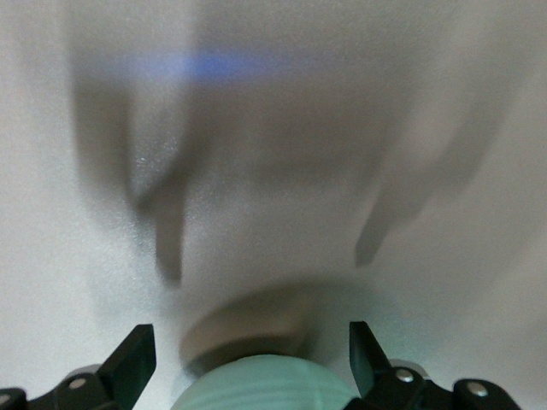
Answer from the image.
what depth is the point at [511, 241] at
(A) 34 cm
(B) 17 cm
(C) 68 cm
(B)
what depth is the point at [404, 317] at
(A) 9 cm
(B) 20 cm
(B)
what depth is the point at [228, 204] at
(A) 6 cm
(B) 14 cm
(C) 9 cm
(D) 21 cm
(B)
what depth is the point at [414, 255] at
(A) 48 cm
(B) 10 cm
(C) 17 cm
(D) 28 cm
(C)
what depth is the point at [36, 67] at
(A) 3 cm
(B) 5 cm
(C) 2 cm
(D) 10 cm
(D)
